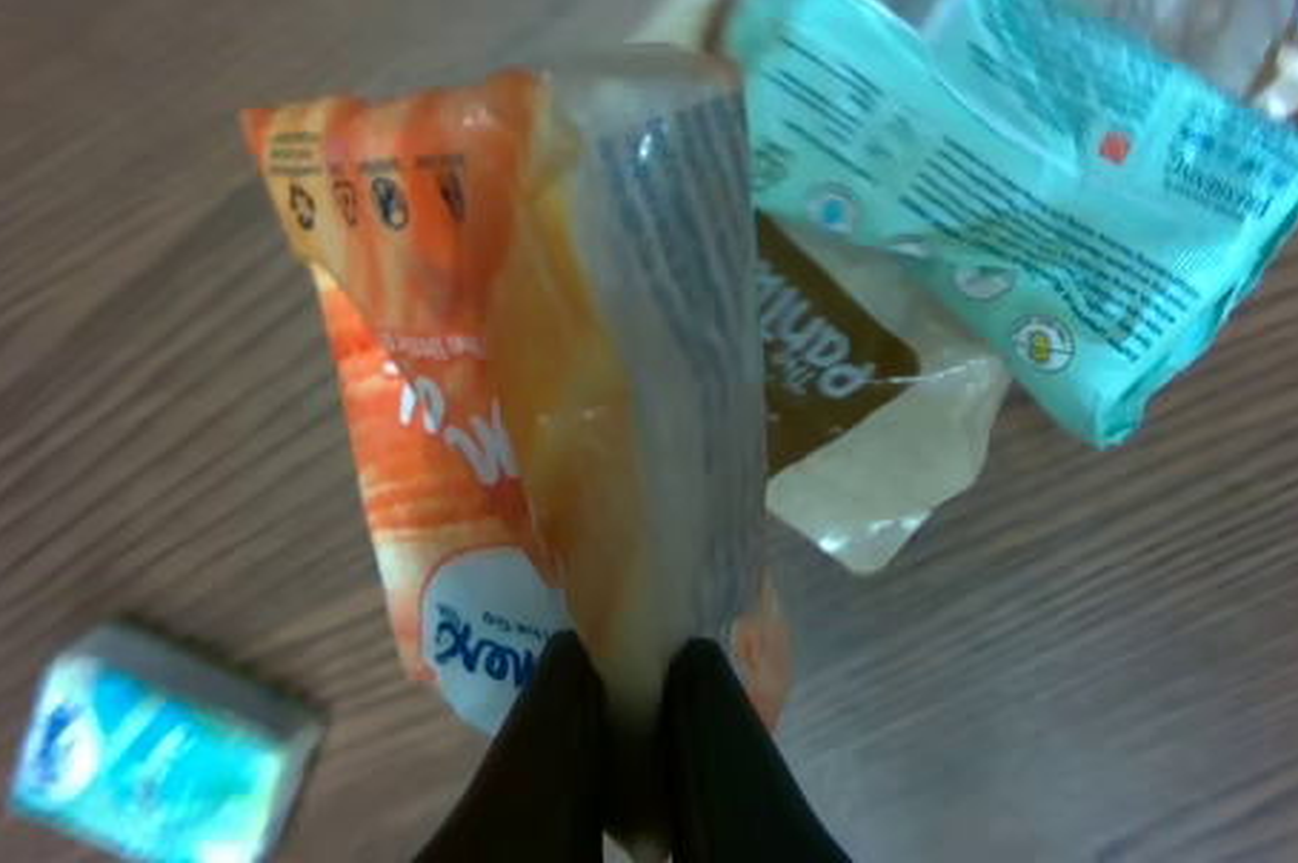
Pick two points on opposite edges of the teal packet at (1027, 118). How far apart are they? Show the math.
Actual span ≈ 6.2 cm
Endpoints: (921, 279), (1095, 17)
Span in pixels = √((1095 − 921)² + (279 − 17)²) = 315 px
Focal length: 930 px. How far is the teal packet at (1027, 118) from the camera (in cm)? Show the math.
Distance = focal length × actual span ÷ span in pixels = 930 × 6.2 ÷ 315 = 18.3 cm
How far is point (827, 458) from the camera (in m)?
0.241
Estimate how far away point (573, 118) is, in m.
0.076
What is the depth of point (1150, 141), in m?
0.177
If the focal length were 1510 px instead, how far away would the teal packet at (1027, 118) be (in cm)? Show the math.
Distance = focal length × actual span ÷ span in pixels = 1510 × 6.2 ÷ 315 = 29.7 cm
